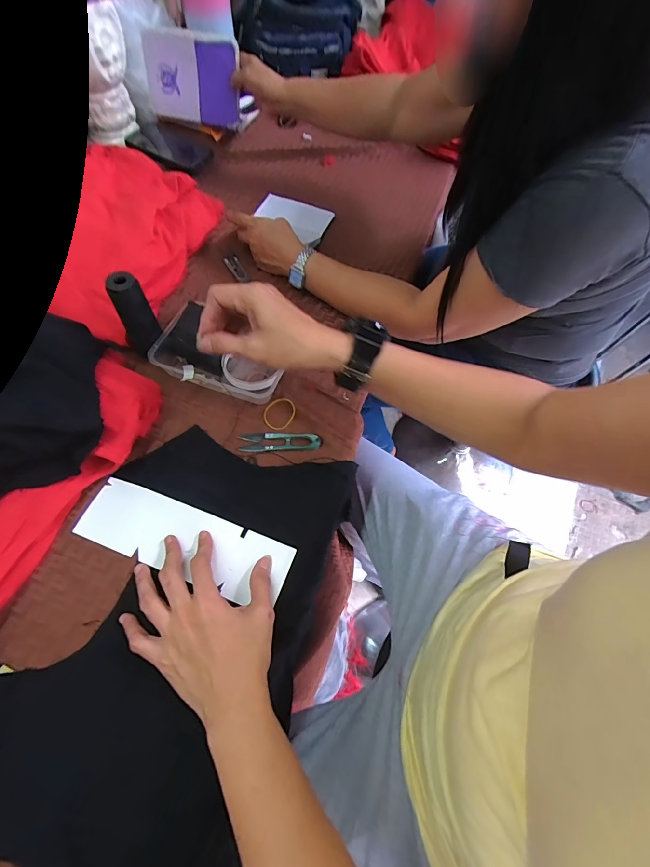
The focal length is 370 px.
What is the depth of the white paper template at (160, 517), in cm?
40.5
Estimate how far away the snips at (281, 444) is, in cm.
47.0
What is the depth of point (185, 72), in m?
0.693
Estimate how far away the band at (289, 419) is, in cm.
48.5
